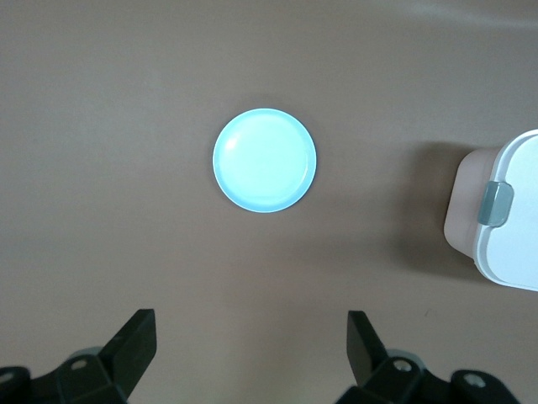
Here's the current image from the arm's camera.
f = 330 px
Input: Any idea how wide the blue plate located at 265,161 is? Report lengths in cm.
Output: Best guess: 18.7cm.
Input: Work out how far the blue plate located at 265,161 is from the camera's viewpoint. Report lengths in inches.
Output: Depth: 23.6in.
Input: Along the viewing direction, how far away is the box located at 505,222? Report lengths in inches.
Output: It's about 18.7in away.
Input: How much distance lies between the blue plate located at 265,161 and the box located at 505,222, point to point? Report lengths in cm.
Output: Estimated: 39.2cm.
